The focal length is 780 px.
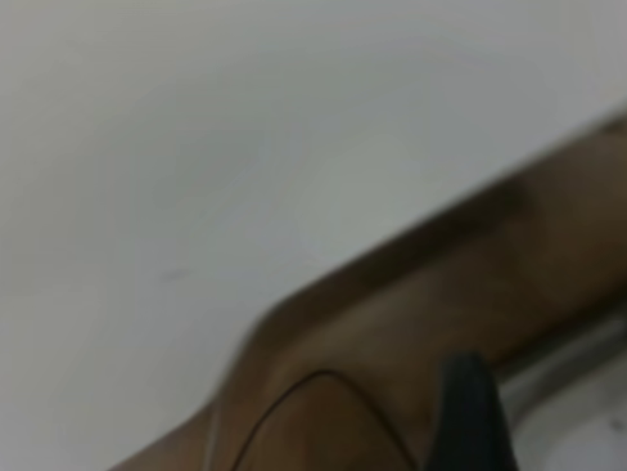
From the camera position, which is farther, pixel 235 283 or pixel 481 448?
pixel 235 283

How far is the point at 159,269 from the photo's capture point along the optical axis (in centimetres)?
31.8

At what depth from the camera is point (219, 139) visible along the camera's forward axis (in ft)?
1.075

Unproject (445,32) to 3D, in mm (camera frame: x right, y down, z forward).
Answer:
(56, -87, 335)

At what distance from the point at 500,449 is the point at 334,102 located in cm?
24.9

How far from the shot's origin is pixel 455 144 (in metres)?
0.326

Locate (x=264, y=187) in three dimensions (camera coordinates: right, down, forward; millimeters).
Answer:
(-20, -20, 324)

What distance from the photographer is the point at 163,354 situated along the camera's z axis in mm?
311

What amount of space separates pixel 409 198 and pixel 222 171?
0.077 metres

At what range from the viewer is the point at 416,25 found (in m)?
0.336

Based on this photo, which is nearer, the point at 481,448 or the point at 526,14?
the point at 481,448

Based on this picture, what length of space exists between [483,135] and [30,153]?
0.186 metres

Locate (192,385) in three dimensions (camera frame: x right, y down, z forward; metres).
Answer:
(-0.047, 0.058, 0.308)

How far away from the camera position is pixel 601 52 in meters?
0.333

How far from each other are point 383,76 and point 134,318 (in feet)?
0.467

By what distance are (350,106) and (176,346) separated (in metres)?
0.121

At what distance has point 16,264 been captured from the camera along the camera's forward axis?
1.047 feet

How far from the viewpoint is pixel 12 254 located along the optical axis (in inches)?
12.60

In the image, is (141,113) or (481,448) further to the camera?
(141,113)

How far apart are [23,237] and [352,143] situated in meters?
0.137

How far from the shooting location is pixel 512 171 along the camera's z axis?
328 millimetres
